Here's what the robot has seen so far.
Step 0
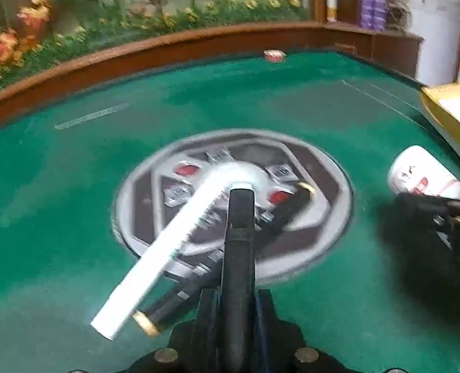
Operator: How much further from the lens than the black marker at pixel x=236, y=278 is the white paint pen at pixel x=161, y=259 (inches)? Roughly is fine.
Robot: approx. 2in
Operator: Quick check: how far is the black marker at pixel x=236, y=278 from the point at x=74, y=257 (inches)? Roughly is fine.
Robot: approx. 5in
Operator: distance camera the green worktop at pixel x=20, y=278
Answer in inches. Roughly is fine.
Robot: approx. 7in
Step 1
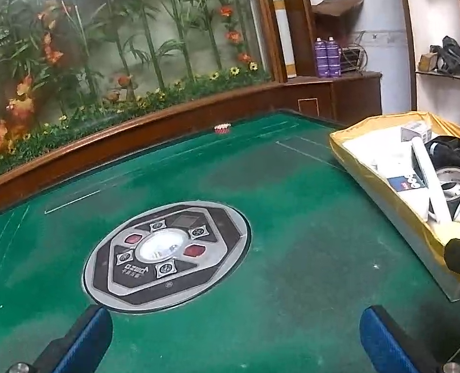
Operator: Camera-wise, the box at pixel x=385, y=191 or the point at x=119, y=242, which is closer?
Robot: the box at pixel x=385, y=191
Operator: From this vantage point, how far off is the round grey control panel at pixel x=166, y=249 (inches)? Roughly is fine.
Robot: approx. 12in
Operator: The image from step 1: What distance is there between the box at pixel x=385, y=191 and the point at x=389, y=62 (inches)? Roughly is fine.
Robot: approx. 61in
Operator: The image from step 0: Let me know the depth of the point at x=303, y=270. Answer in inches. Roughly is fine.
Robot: approx. 7in
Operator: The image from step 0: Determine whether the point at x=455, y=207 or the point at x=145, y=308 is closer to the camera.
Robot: the point at x=455, y=207
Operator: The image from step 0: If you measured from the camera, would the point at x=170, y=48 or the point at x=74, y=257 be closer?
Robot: the point at x=74, y=257
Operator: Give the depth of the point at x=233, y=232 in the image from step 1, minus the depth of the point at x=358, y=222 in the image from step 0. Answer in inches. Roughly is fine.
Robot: 5in
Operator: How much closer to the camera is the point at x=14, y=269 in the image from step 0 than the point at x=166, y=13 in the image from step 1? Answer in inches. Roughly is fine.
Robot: 41in
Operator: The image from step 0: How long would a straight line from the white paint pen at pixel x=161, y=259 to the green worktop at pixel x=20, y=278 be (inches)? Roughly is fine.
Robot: approx. 5in
